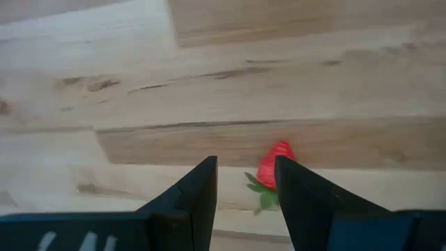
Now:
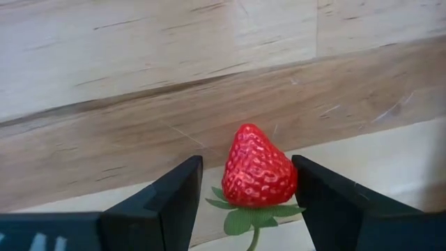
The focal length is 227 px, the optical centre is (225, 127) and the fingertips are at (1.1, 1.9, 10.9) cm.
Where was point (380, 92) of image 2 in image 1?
[386, 145]
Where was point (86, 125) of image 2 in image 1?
[200, 133]
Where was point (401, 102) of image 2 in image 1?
[404, 154]
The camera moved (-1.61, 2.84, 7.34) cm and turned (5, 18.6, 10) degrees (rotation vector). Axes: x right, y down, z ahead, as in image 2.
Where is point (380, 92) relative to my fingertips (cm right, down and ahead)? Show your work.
In image 1: (386, 145)
Lens distortion: small
Without the rotation = (386, 145) rotated by (-5, -18.6, -10) degrees = (296, 143)
Disparity in x = 296 - 380 = -84 px
Pixels from centre = 296 - 225 = 71 px
Depth = (focal length * move right - pixels from centre * move ahead) / disparity = (227 * (-1.61) - 71 * 7.34) / (-84) = (-365.47 - 521.14) / (-84) = -886.61 / (-84) = 10.6 cm
Right of the camera ≈ 7.4 cm
Down from the camera ≈ -1.7 cm
From the fingertips = (right, down, depth) - fingertips = (7.4, -1.7, 10.6) - (1.1, 1.9, 10.9) = (6.3, -3.6, -0.3) cm
If I closed now, would that point be between the fingertips? no
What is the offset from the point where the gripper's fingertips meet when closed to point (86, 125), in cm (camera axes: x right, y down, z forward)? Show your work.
In image 1: (200, 133)
Lens distortion: small
Without the rotation = (200, 133) rotated by (-5, -18.6, -10) degrees = (123, 166)
Disparity in y = 166 - 125 = 41 px
Pixels from centre = 166 - 127 = 39 px
Depth = (focal length * move down - pixels from centre * move ahead) / disparity = (227 * 2.84 - 39 * 7.34) / 41 = (644.68 - 286.26) / 41 = 358.42 / 41 = 8.7 cm
Right of the camera = (x - centre x) * depth / focal length = (86 - 225) * 8.7 / 227 = -5.3 cm
Down from the camera = (y - centre y) * depth / focal length = (125 - 127) * 8.7 / 227 = -0.1 cm
From the fingertips = (right, down, depth) - fingertips = (-5.3, -0.1, 8.7) - (1.1, 1.9, 10.9) = (-6.4, -2.0, -2.2) cm
If I closed now, would that point be between the fingertips? no
